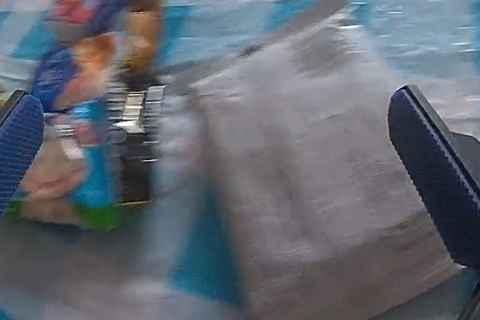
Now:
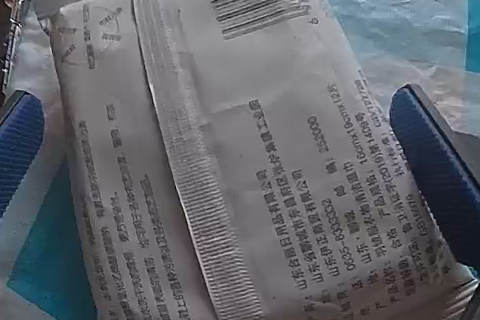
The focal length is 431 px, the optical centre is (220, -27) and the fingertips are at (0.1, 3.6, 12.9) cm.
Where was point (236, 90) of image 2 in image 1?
[320, 110]
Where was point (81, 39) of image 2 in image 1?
[213, 100]
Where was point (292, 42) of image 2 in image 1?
[354, 76]
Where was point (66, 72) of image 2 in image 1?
[207, 121]
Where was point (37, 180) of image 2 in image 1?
[188, 204]
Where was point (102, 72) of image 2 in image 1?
[231, 116]
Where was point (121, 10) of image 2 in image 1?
[236, 78]
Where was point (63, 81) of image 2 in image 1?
[205, 129]
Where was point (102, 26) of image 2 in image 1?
[226, 89]
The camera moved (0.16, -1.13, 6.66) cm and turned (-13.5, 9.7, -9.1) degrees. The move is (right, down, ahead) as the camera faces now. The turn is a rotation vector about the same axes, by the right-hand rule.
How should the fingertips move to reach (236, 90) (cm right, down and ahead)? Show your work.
In image 1: (320, 110)
Lens distortion: too large to triangulate
Estimated depth ≈ 10.3 cm
Right of the camera = (x - centre x) · depth / focal length = (236 - 220) · 10.3 / 431 = 0.4 cm
Down from the camera = (y - centre y) · depth / focal length = (90 - (-27)) · 10.3 / 431 = 2.8 cm
From the fingertips = (right, down, depth) - fingertips = (0.4, 2.8, 10.3) - (0.1, 3.6, 12.9) = (0.3, -0.8, -2.6) cm
Between the fingers? maybe
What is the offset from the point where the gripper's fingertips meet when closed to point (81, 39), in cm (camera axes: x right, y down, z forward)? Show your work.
In image 1: (213, 100)
Lens distortion: small
With the camera's turn undone = (213, 100) rotated by (13.5, -9.7, 9.1) degrees = (129, -12)
Disparity in y = -12 - 39 = -51 px
Pixels from centre = -12 - (-27) = 15 px
Depth = (focal length · move down - pixels from centre · move ahead) / disparity = (431 · (-1.13) - 15 · 6.66) / (-51) = (-487.03 - 99.9) / (-51) = -586.93 / (-51) = 11.5 cm
Right of the camera ≈ -3.9 cm
Down from the camera ≈ 1.8 cm
From the fingertips = (right, down, depth) - fingertips = (-3.9, 1.8, 11.5) - (0.1, 3.6, 12.9) = (-4.0, -1.8, -1.4) cm
Between the fingers? no
